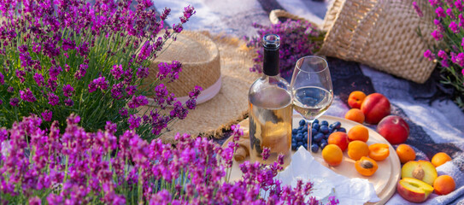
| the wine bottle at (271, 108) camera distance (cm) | 149.9 |
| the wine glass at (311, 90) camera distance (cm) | 154.5 |
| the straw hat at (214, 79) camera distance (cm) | 189.7 |
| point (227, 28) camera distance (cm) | 234.8 |
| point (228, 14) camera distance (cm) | 244.9 |
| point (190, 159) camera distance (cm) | 110.2 |
